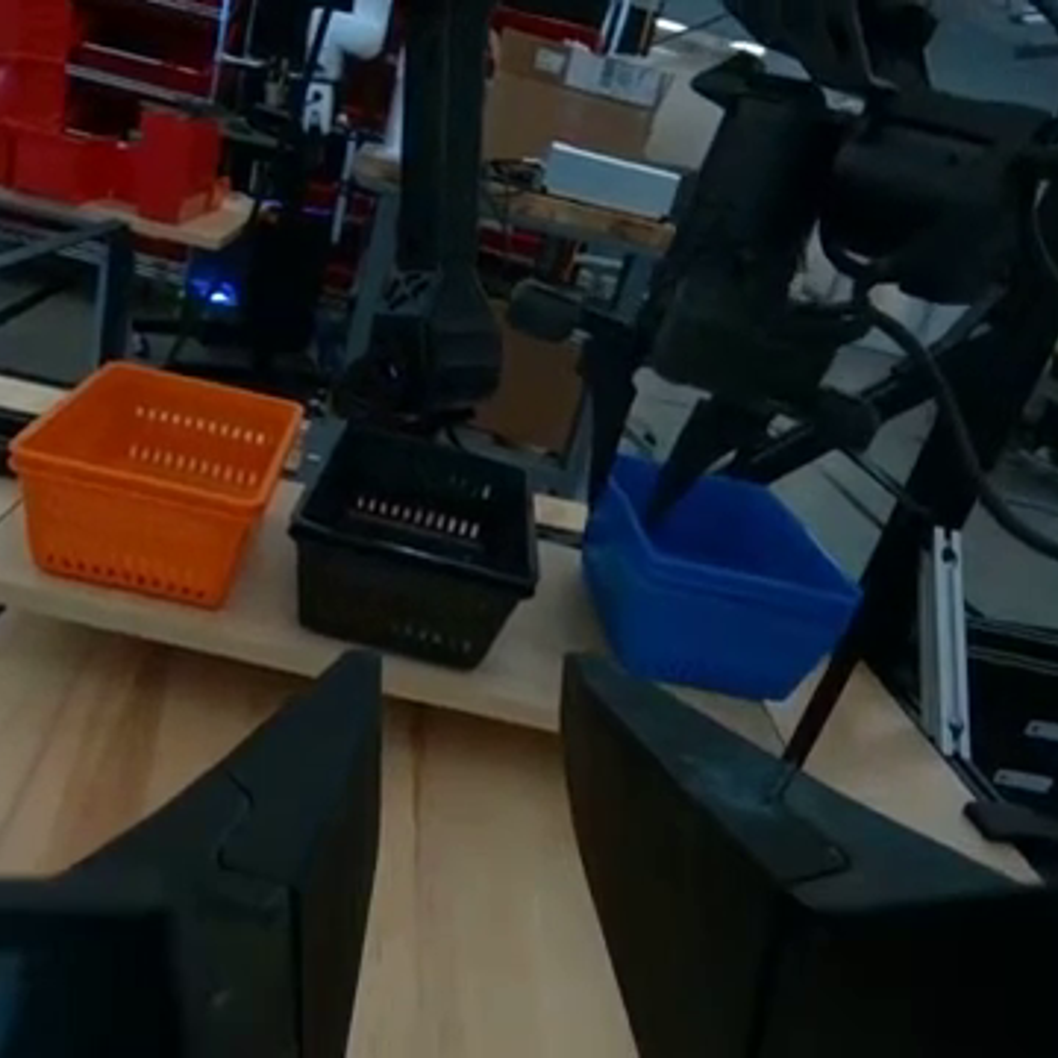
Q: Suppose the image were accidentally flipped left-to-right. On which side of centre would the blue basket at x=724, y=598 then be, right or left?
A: left
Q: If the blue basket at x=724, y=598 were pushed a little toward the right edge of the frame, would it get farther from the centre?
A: yes
